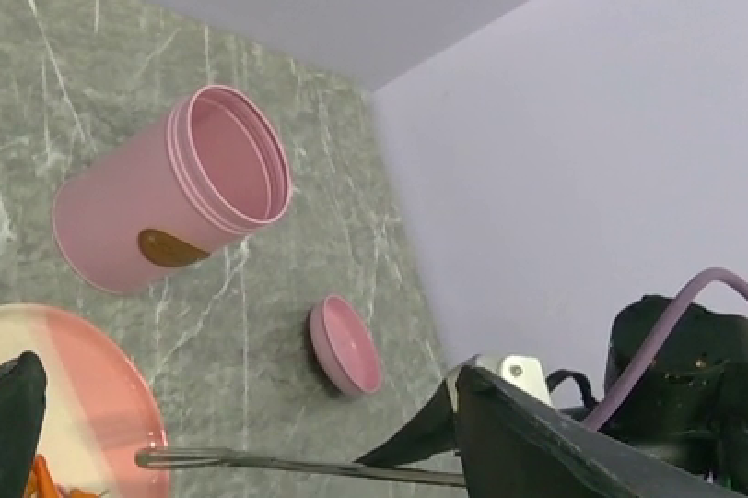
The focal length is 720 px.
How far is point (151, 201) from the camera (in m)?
0.495
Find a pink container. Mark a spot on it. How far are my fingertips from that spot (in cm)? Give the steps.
Where the fingertips would meet: at (247, 378), depth: about 14.9 cm
Pink container: at (198, 181), depth: about 47.0 cm
Forward = object depth - fingertip depth = 47.0 - 14.9 = 32.1 cm
Right of the fingertips: about -4.5 cm
Down from the fingertips: about -9.0 cm
Straight-line distance = sqrt(forward^2 + right^2 + down^2) = sqrt(32.1^2 + (-4.5)^2 + (-9.0)^2) = 33.6 cm
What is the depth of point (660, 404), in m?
0.367
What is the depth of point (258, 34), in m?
0.870
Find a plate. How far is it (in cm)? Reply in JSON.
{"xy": [100, 406], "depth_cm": 52.5}
